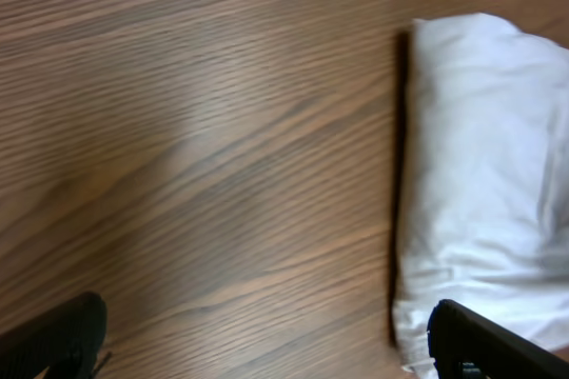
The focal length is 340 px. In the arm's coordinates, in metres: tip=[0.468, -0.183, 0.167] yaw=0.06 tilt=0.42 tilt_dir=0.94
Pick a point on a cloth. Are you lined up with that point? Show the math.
Cloth: pixel (504, 174)
Going straight down, the gripper lands at: (207, 204)
Error right in the picture ≈ 0.249 m
Error up in the picture ≈ 0.023 m
Picture right, in the arm's axes = (cos(yaw), sin(yaw)) = (cos(0.06), sin(0.06)) = (0.998, 0.060)
Picture up, in the arm's axes = (-sin(yaw), cos(yaw)) = (-0.060, 0.998)
Move = error right × picture right + error up × picture up = 0.249 × (0.998, 0.060) + 0.023 × (-0.060, 0.998) = (0.247, 0.038) m
Goal = tip + move = (0.468, -0.183) + (0.247, 0.038) = (0.715, -0.145) m
Distance to move = √(0.247² + 0.038²) = 0.250 m
Lined up (within 0.02 m)? 0.250 ≥ 0.02, so no
